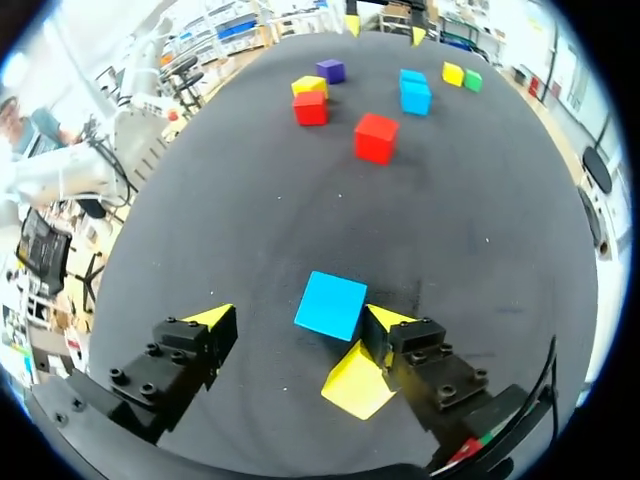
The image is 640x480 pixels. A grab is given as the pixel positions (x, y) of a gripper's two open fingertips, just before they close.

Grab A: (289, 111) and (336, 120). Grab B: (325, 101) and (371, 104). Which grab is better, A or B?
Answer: A

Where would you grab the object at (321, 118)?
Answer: [[289, 115], [337, 112]]

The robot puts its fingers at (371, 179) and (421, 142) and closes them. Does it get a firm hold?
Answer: No

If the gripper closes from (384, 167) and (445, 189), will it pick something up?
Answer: No

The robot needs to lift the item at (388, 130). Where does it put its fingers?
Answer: [[349, 137], [404, 155]]

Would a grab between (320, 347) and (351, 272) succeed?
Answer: Yes

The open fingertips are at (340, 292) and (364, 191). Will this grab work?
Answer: No

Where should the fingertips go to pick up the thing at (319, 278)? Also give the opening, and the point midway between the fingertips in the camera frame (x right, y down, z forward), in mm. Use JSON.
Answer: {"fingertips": [[294, 296], [375, 321]], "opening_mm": 51, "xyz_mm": [16, 45, 117]}

